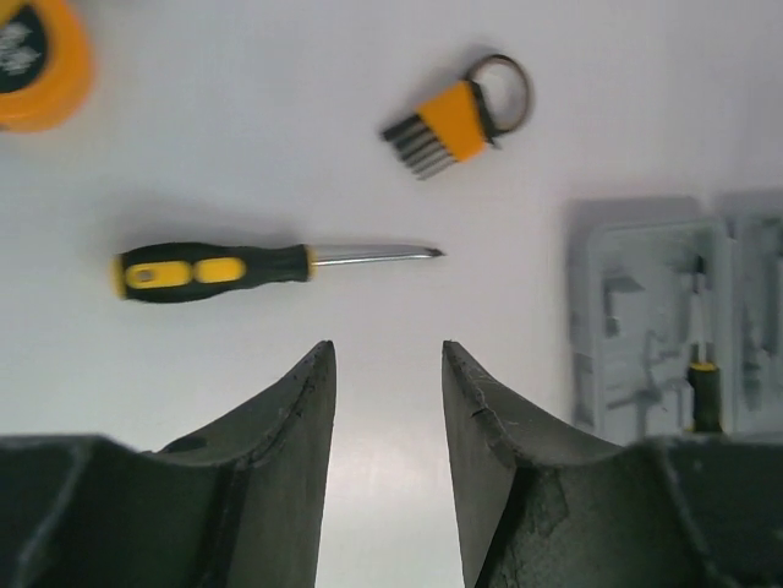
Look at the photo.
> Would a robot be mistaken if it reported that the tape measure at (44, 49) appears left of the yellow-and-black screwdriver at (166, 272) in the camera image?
No
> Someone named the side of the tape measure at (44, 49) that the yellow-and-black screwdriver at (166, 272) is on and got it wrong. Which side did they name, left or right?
Left
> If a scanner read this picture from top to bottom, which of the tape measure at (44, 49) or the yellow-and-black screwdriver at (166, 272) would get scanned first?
The tape measure
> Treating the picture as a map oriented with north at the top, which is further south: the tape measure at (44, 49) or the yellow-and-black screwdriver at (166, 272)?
The yellow-and-black screwdriver
